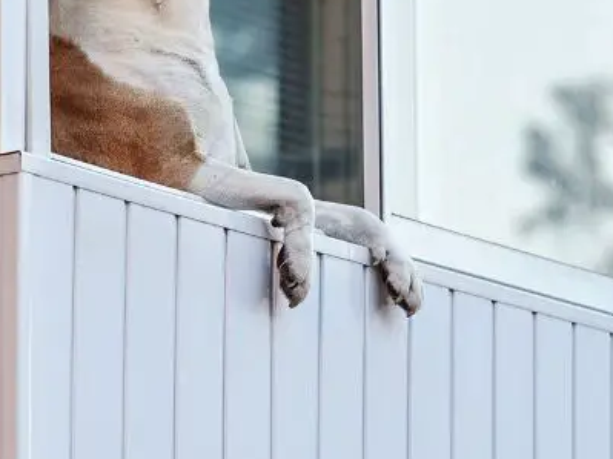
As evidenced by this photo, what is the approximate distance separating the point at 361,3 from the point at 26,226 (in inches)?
52.4

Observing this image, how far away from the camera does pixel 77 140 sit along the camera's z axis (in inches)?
153

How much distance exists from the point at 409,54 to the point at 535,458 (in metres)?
0.83

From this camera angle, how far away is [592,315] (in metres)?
4.58

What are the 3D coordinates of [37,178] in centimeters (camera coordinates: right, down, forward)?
(-39, -7, 319)

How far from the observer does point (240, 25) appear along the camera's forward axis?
7070 mm

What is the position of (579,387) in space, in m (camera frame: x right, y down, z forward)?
(0.55, 0.32, 4.52)

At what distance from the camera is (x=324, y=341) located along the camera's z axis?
3.82m

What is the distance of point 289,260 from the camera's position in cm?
371

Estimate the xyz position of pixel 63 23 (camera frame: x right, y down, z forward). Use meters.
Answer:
(-0.44, -0.38, 4.03)

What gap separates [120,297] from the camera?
11.0ft

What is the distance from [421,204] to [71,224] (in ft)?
3.85

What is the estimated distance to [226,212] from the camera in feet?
12.0

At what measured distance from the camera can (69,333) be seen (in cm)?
324

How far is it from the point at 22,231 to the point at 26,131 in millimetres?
169

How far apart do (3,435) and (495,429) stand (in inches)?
55.6

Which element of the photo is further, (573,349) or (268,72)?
(268,72)

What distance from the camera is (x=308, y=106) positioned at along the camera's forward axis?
22.6ft

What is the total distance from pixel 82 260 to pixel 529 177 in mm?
1604
